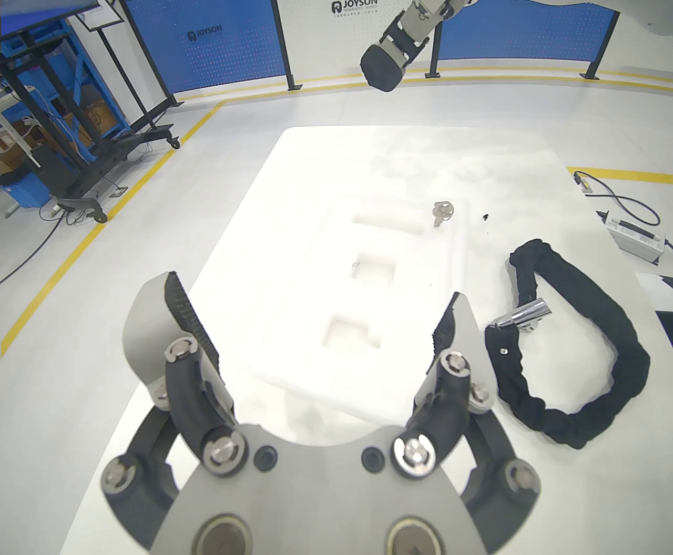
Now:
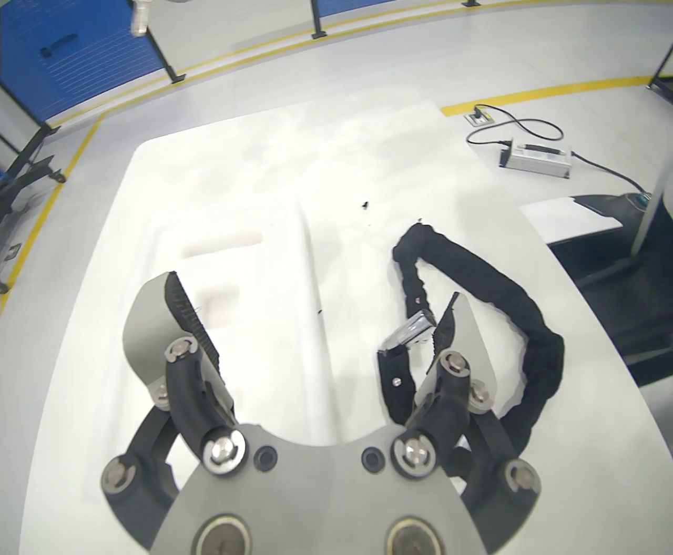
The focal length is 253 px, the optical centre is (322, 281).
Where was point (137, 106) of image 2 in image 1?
[254, 102]
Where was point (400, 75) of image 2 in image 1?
[504, 126]
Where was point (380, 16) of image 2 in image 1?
[495, 69]
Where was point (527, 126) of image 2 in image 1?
[624, 204]
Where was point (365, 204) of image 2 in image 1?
[485, 215]
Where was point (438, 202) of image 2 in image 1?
[551, 232]
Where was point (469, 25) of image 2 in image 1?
[583, 96]
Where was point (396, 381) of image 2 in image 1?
[503, 351]
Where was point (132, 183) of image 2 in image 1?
[280, 156]
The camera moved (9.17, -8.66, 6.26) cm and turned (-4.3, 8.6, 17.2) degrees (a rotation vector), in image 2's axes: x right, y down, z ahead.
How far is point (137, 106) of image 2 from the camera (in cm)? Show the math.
In image 1: (254, 102)
Lens distortion: too large to triangulate
Depth: about 221.3 cm
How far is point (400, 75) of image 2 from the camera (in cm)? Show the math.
In image 1: (504, 126)
Lens distortion: too large to triangulate
Depth: about 167.3 cm
